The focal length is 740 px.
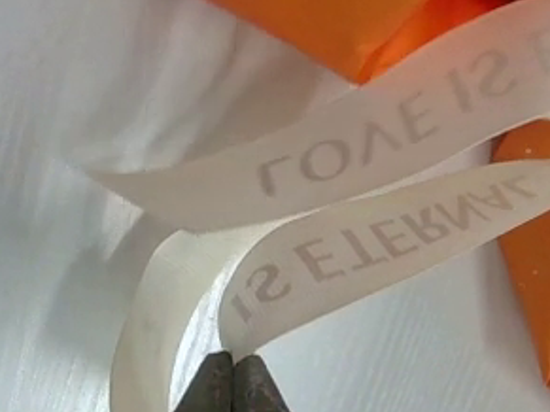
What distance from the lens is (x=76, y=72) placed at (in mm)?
162

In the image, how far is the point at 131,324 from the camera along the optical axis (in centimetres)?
17.7

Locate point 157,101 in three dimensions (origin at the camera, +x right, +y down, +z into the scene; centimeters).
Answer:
(-2.8, -2.5, 17.2)

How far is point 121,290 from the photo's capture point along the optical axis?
17.5cm

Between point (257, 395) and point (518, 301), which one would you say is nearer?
point (257, 395)

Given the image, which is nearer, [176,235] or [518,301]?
[176,235]

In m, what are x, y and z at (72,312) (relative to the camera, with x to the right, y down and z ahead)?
(-0.049, 0.025, 0.171)

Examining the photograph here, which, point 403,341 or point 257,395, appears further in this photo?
point 403,341

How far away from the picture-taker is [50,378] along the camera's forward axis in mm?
171

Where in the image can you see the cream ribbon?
(426, 127)

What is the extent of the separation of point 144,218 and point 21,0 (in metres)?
0.055

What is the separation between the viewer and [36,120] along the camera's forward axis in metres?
0.160

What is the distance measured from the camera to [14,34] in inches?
6.12

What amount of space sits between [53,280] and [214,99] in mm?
58

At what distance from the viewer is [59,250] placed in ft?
0.548

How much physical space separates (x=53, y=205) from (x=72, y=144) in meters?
0.014

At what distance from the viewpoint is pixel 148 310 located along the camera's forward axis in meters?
0.178

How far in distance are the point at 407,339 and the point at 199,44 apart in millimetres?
106
